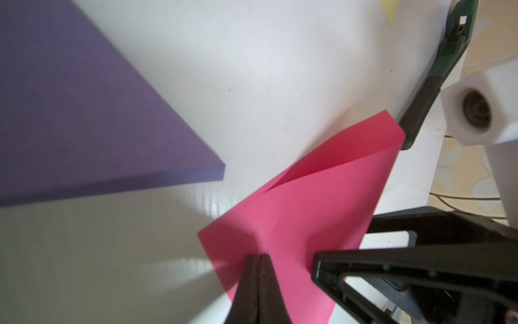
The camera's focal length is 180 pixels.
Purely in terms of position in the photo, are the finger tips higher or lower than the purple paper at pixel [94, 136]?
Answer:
Lower.
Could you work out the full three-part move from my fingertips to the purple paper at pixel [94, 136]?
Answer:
Left: 4.6 cm, up: 7.1 cm, back: 1.4 cm.
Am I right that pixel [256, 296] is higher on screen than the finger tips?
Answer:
No.
